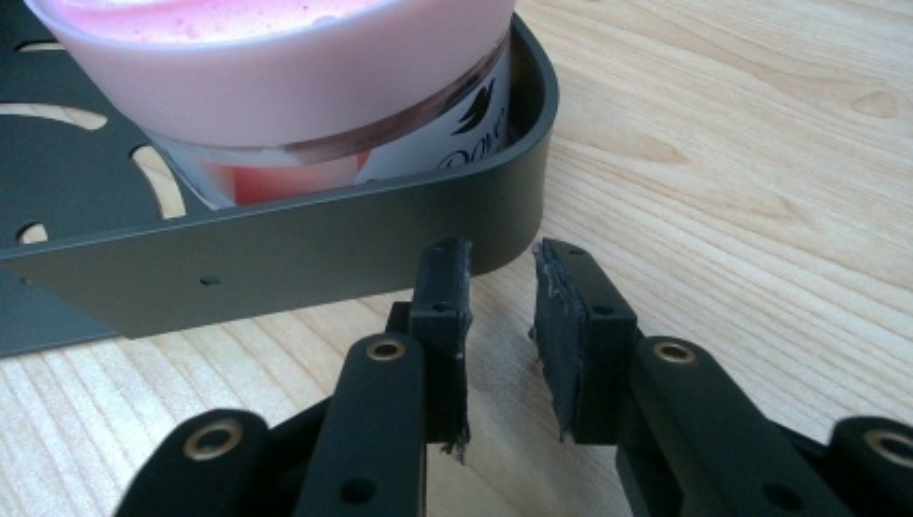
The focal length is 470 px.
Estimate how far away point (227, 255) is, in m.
0.10
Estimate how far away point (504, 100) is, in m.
0.11
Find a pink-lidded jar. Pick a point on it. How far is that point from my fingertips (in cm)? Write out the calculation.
Where the fingertips would meet: at (492, 285), depth ≈ 11.2 cm
Pink-lidded jar: at (296, 98), depth ≈ 7.5 cm
Forward = object depth - fingertip depth = 7.5 - 11.2 = -3.7 cm
Right of the fingertips ≈ -3.5 cm
Down from the fingertips ≈ -3.2 cm
Distance = sqrt(forward^2 + right^2 + down^2) = sqrt((-3.7)^2 + (-3.5)^2 + (-3.2)^2) = 6.0 cm
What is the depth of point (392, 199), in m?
0.10
